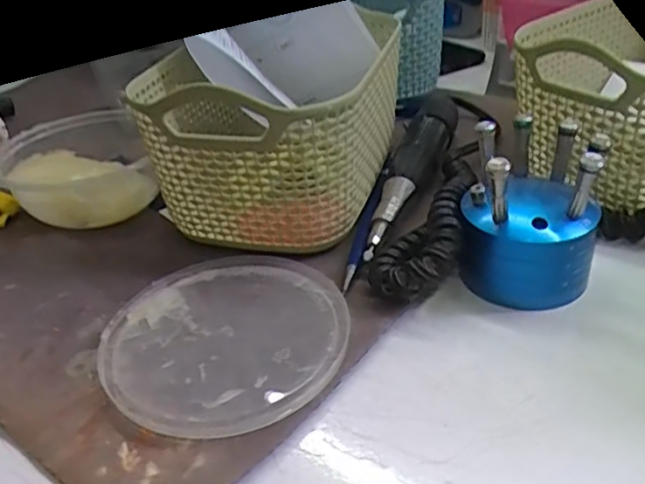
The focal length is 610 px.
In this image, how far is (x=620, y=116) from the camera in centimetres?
28.2

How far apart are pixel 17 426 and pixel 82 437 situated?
26 mm

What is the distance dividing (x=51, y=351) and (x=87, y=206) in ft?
0.307

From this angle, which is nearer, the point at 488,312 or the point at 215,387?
the point at 215,387

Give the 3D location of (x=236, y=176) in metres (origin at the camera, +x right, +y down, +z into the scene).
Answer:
(-0.040, -0.031, 0.284)

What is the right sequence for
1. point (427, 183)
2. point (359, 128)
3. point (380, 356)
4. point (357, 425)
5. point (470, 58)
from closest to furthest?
point (357, 425) < point (380, 356) < point (359, 128) < point (427, 183) < point (470, 58)

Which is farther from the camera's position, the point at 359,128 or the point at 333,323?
the point at 359,128

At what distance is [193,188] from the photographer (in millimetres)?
297

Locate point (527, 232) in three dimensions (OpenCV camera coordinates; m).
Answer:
(0.085, -0.004, 0.253)

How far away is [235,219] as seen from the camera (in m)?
0.301

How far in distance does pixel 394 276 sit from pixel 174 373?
3.98 inches

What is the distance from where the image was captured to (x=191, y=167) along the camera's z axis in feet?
0.946

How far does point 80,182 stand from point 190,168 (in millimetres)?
80

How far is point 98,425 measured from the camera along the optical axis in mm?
232

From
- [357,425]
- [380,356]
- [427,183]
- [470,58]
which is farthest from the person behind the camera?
[470,58]

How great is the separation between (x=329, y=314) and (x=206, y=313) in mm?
57

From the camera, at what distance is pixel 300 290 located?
27.6 centimetres

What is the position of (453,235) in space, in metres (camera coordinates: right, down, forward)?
(0.057, -0.003, 0.265)

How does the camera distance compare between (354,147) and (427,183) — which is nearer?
(354,147)

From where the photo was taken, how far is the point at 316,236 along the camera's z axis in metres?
0.299

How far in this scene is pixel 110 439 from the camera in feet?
0.742

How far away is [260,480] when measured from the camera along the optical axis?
0.209 m

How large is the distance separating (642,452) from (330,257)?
160 millimetres
